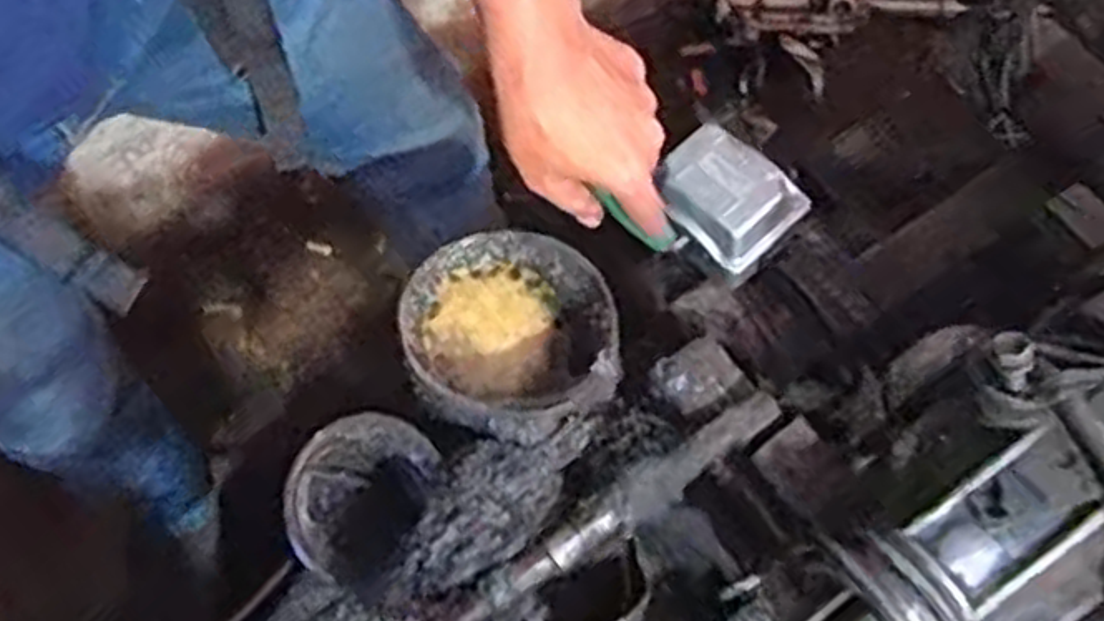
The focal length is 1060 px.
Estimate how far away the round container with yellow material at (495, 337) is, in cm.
58.7
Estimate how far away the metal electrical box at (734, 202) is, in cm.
64.8
